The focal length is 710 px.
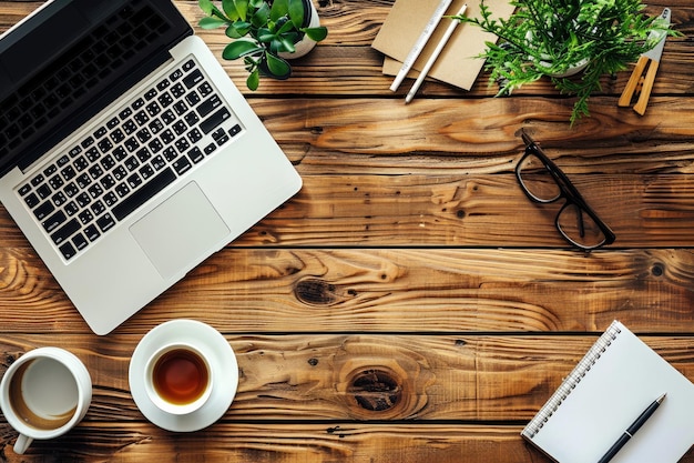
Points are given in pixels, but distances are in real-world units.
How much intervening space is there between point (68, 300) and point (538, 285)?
737 millimetres

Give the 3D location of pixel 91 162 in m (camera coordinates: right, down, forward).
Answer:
(-0.38, -0.10, 1.05)

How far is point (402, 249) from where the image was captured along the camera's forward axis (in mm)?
1113

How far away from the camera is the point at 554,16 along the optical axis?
0.99 m

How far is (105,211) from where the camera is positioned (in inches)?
41.3

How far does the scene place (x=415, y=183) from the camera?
1.12 meters

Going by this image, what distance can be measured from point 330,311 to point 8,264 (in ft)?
1.69

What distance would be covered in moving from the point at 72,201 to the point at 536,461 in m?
0.80

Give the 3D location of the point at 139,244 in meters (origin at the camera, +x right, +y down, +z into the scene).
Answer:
(-0.31, 0.02, 1.06)

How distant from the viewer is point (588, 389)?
1074mm

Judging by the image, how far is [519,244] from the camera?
43.9 inches

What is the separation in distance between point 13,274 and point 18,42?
36 cm

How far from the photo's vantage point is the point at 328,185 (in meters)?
1.12

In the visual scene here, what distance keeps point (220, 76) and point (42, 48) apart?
252 millimetres

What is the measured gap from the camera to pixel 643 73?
3.67 feet

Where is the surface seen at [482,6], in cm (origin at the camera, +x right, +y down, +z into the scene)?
(20, -34, 106)

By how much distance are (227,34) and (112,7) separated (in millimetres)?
171

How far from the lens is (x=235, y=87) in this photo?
41.9 inches
